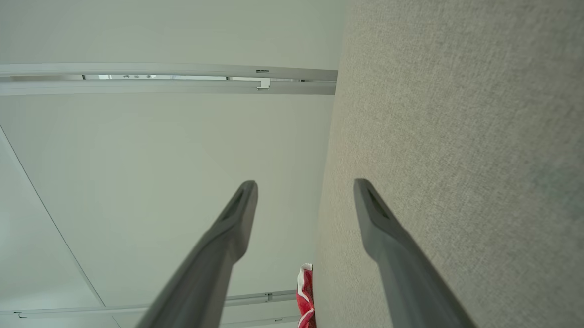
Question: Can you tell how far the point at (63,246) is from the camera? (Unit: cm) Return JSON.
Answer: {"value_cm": 75.7}

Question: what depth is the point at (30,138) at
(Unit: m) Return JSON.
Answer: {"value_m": 0.658}

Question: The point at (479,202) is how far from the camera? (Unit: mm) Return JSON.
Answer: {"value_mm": 133}

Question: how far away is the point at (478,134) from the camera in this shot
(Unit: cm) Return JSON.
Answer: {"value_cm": 13.3}

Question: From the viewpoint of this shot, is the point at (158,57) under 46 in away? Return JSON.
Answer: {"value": true}

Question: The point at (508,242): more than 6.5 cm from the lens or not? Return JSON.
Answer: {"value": true}

